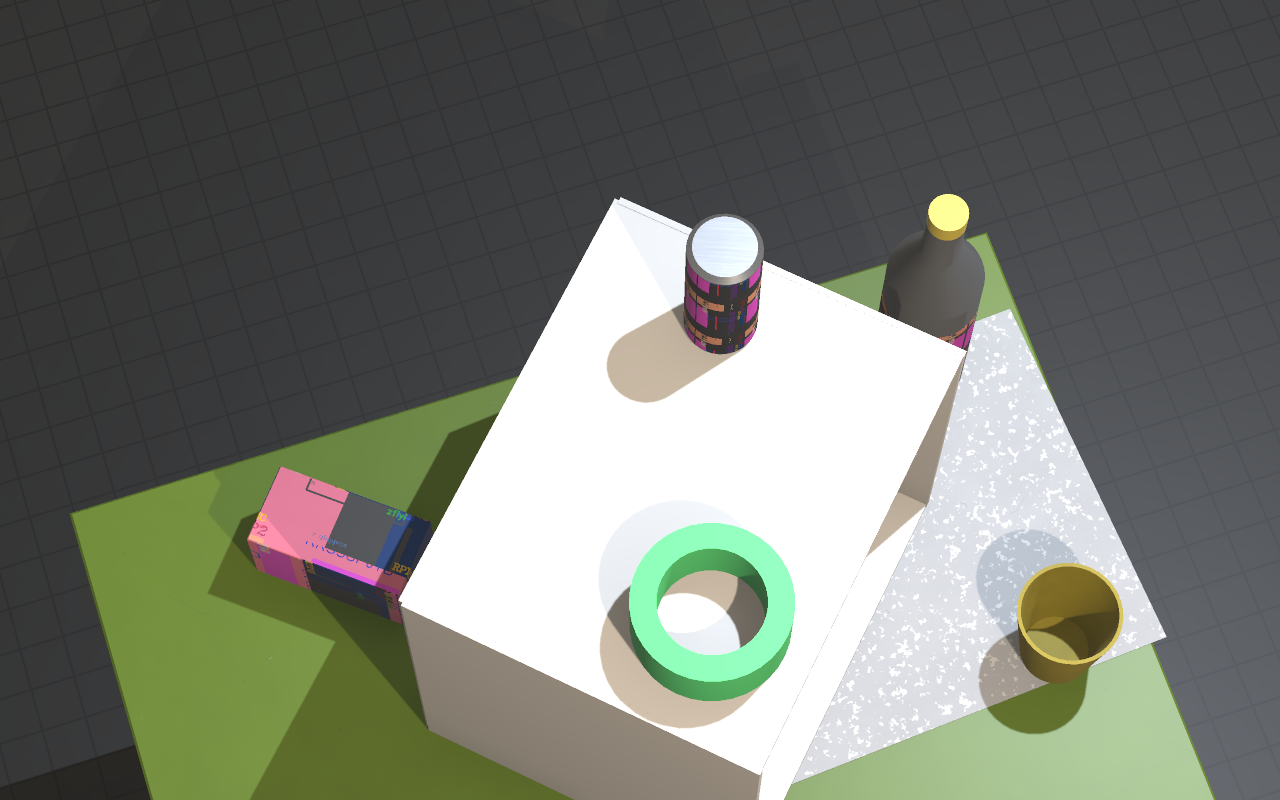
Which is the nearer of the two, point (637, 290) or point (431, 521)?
point (637, 290)

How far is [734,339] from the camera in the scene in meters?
2.311

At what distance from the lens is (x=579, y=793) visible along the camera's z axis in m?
2.525

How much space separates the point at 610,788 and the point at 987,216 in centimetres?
112.2

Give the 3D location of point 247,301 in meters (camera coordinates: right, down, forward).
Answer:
(-0.404, -0.101, 3.365)

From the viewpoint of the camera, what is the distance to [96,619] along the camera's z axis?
3.242 meters

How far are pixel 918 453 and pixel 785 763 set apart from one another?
26.4cm

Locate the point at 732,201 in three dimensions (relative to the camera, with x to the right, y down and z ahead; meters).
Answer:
(0.096, -0.207, 3.406)

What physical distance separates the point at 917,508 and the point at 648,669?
456 millimetres

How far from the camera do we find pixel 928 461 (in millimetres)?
2548

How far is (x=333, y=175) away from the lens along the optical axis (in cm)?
341.7

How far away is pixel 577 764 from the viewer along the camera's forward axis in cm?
244.3

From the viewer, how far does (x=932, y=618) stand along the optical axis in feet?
8.549

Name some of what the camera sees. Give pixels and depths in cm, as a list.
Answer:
- cup (1067, 621): 260.1 cm
- box (338, 543): 254.7 cm

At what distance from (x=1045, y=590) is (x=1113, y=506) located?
2.461ft

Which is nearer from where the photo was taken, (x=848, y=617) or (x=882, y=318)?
(x=882, y=318)

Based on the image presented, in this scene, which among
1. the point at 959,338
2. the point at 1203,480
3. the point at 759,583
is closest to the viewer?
the point at 759,583

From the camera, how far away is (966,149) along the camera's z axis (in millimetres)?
3428
